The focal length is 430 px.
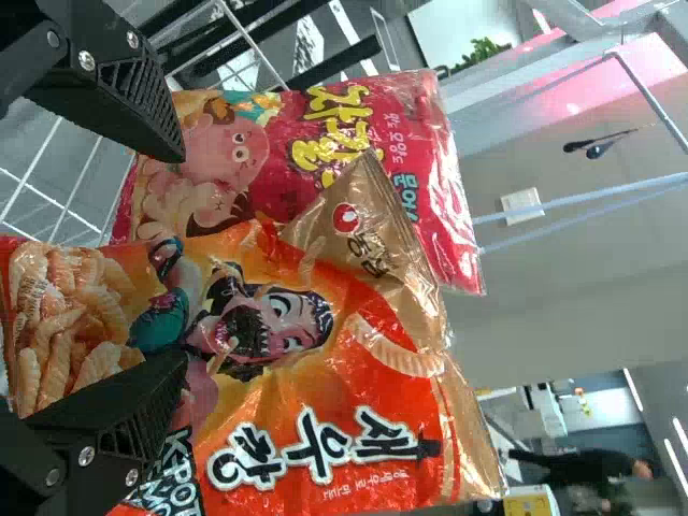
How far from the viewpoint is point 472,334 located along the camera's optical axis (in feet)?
4.540

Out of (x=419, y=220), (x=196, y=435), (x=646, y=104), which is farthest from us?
(x=646, y=104)

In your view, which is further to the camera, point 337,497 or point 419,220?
point 419,220

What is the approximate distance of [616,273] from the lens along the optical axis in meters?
1.163

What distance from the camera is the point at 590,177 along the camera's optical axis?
1.346 meters

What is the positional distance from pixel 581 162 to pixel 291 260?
57.51 inches

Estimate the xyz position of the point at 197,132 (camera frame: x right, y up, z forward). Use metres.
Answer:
(-0.094, 0.076, 0.261)

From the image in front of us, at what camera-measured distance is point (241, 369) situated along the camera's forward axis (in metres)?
0.180

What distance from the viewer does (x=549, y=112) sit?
62.35 inches

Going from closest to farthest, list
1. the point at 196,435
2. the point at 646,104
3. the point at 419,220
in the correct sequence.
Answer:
1. the point at 196,435
2. the point at 419,220
3. the point at 646,104

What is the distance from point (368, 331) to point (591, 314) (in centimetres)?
133.6

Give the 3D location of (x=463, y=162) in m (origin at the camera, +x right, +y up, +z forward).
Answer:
(0.450, 0.363, 1.657)

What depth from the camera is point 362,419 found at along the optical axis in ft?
0.573

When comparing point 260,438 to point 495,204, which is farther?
point 495,204

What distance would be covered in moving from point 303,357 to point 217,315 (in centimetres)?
4.3

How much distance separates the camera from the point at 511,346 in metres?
1.475

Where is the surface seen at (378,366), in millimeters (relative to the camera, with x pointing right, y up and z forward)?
(13, -47, 181)

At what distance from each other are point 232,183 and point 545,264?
122.8 cm

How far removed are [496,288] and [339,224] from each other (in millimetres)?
1220

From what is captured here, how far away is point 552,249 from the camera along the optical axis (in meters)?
1.289

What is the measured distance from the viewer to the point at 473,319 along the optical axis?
4.312ft

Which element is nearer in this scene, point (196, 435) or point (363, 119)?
point (196, 435)

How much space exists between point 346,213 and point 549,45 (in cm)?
21.4
